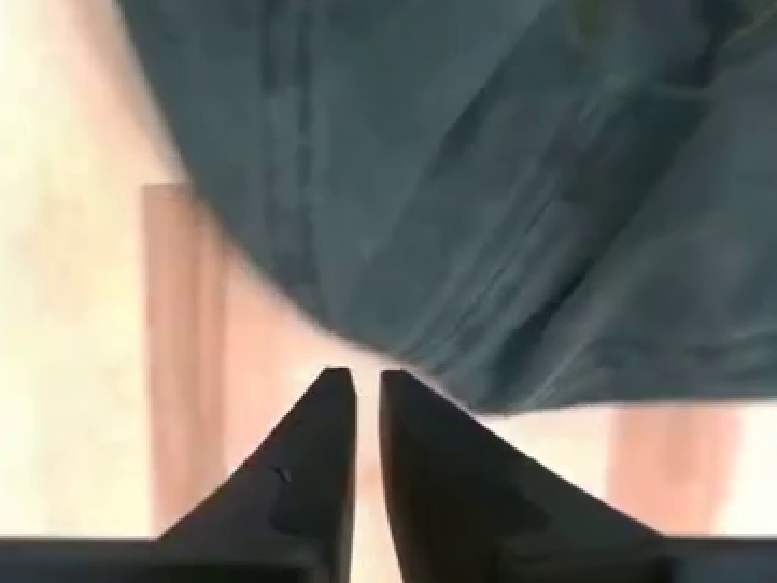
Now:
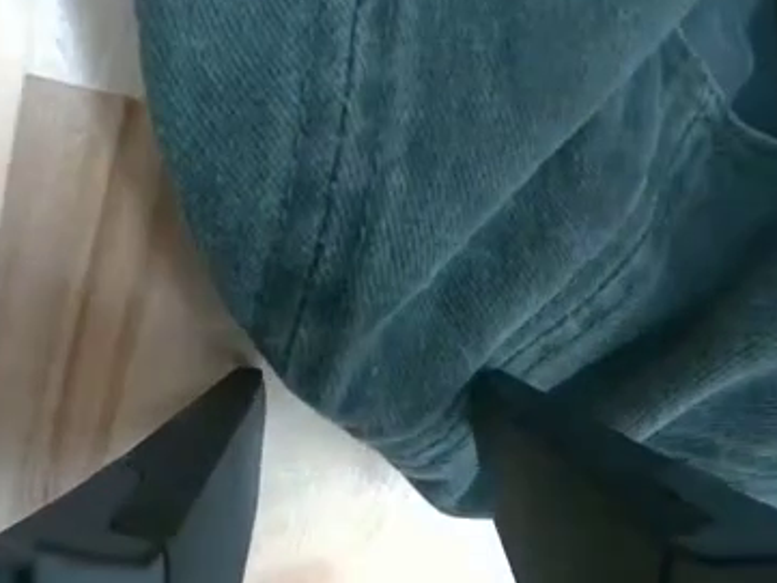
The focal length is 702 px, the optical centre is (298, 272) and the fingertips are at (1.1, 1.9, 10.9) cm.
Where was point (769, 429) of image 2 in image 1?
[673, 321]
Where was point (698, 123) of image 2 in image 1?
[608, 102]
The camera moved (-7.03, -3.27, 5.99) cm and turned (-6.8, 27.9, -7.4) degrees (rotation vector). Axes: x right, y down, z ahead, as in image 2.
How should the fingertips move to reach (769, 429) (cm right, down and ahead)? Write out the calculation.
Match in image 1: (673, 321)
Lens distortion: small
Corrected for the turn = (673, 321) rotated by (6.8, -27.9, 7.4) degrees = (298, 257)
Shift in x = 298 - 769 = -471 px
Pixels from centre = 298 - 298 = 0 px
Depth = (focal length · move right - pixels from centre · move ahead) / shift = (702 · (-7.03) - 0 · 5.99) / (-471) = (-4935.06 - 0) / (-471) = -4935.06 / (-471) = 10.5 cm
Right of the camera = (x - centre x) · depth / focal length = (769 - 298) · 10.5 / 702 = 7.0 cm
Down from the camera = (y - centre y) · depth / focal length = (429 - 272) · 10.5 / 702 = 2.3 cm
Offset = (right, down, depth) - fingertips = (7.0, 2.3, 10.5) - (1.1, 1.9, 10.9) = (5.9, 0.4, -0.4) cm
Would the fingertips close on that exact spot? no
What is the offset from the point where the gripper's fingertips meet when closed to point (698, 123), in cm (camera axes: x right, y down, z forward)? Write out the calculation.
Match in image 1: (608, 102)
Lens distortion: small
Corrected for the turn = (608, 102) rotated by (6.8, -27.9, 7.4) degrees = (275, 48)
Shift in x = 275 - 698 = -423 px
Pixels from centre = 275 - 298 = -23 px
Depth = (focal length · move right - pixels from centre · move ahead) / shift = (702 · (-7.03) - (-23) · 5.99) / (-423) = (-4935.06 - (-137.77)) / (-423) = -4797.29 / (-423) = 11.3 cm
Right of the camera = (x - centre x) · depth / focal length = (698 - 298) · 11.3 / 702 = 6.4 cm
Down from the camera = (y - centre y) · depth / focal length = (123 - 272) · 11.3 / 702 = -2.4 cm
Offset = (right, down, depth) - fingertips = (6.4, -2.4, 11.3) - (1.1, 1.9, 10.9) = (5.3, -4.3, 0.4) cm
Would the fingertips close on that exact spot? no
